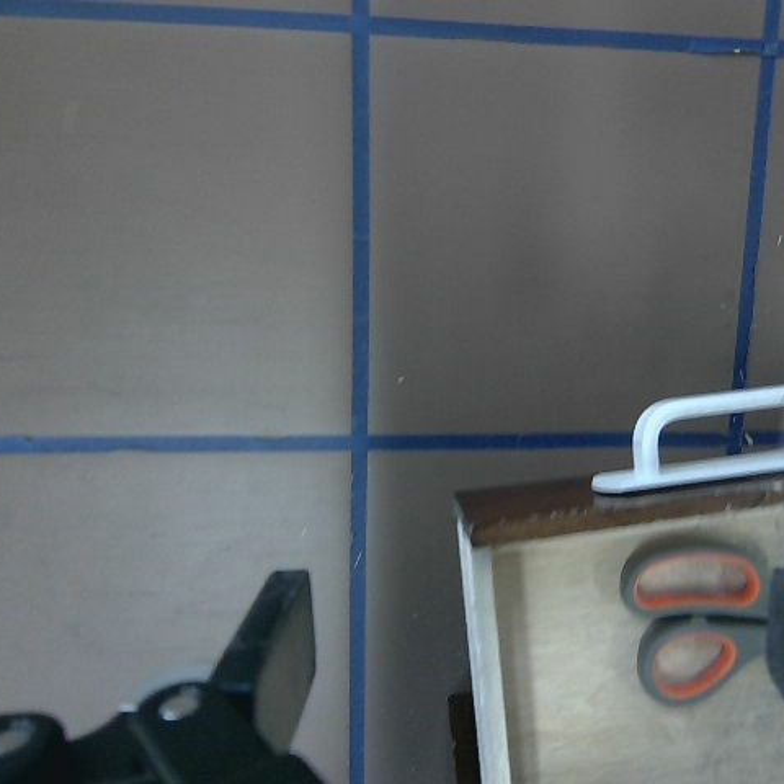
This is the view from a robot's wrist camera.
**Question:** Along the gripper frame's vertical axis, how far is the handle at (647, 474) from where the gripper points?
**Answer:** Down 0.034 metres

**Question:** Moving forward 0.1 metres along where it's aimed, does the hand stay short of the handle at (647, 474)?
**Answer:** Yes

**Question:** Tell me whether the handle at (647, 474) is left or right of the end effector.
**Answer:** Right

